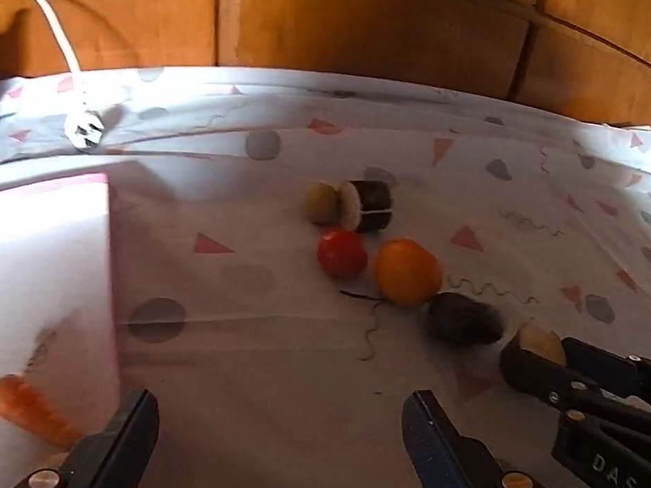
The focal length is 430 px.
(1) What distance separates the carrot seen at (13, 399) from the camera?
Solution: 0.147 meters
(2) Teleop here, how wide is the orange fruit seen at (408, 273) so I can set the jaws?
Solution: 0.039 meters
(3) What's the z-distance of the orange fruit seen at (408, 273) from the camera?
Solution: 0.225 meters
